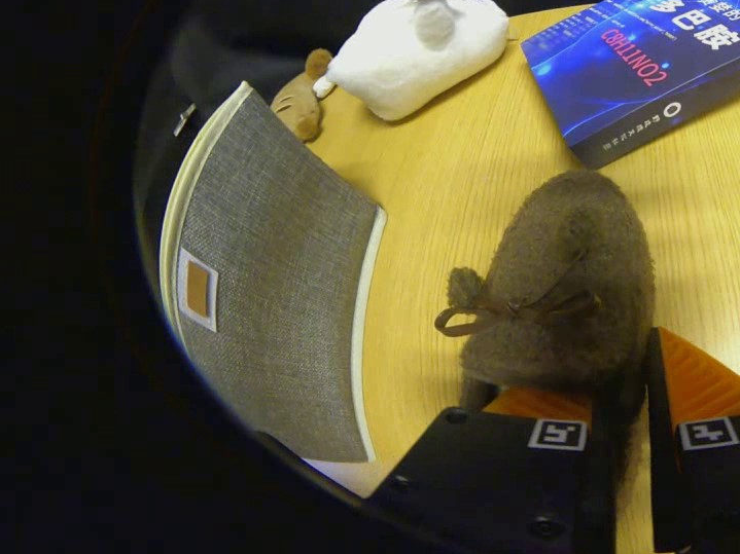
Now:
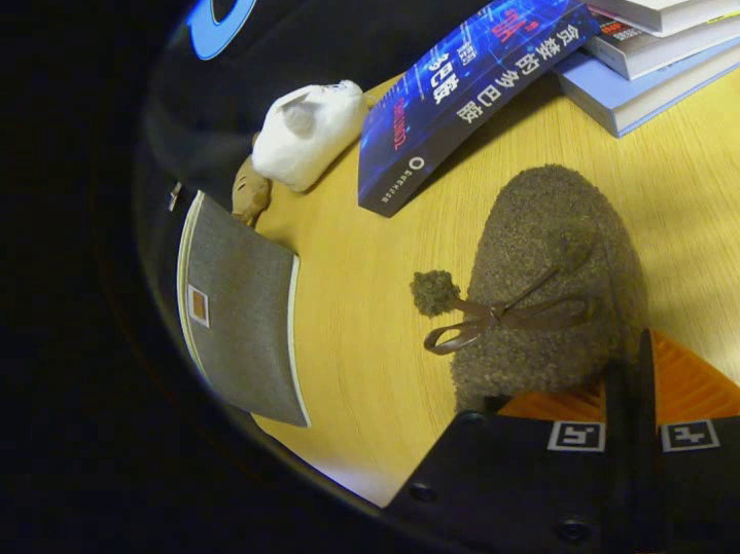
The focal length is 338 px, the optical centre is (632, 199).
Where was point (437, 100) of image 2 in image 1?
[711, 45]
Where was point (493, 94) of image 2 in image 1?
out of view
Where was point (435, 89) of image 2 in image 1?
[696, 33]
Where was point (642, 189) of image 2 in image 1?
out of view
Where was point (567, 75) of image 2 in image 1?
out of view
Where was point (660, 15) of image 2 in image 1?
out of view
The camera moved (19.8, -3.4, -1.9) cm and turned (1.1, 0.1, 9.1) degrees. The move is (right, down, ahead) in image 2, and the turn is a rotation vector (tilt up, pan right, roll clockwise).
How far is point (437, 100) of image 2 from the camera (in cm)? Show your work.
Same point in image 1: (711, 45)
Lens distortion: too large to triangulate
Estimated depth ≈ 23.6 cm
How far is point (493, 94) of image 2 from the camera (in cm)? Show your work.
Same point in image 1: out of view, so can't triangulate
Estimated depth ≈ 24.2 cm
